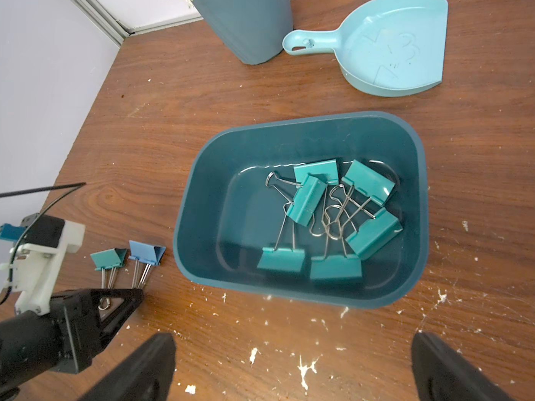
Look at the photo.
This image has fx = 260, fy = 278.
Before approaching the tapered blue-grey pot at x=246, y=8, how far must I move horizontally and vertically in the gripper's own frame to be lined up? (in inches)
It's 1.7 inches left and 5.8 inches up.
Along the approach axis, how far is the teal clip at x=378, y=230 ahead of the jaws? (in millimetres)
Approximately 158 millimetres.
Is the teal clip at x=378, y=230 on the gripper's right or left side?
Right, judging by the image.
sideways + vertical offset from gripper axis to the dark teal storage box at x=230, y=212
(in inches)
Move the gripper 2.6 inches left and 3.1 inches down.
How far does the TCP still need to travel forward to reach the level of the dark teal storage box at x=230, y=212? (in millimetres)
Close to 239 millimetres.
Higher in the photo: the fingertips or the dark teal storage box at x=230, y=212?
In the photo, the dark teal storage box at x=230, y=212 appears higher than the fingertips.
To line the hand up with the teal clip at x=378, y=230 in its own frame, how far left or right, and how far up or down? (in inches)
To center the teal clip at x=378, y=230 on the tool axis, the gripper moves 3.9 inches right and 2.1 inches down.
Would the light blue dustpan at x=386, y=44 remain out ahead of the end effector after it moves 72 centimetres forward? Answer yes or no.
no
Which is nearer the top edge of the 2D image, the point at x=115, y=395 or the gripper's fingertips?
The gripper's fingertips are nearer the top of the 2D image than the point at x=115, y=395.
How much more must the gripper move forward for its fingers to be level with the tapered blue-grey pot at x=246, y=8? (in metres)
About 0.338 metres.
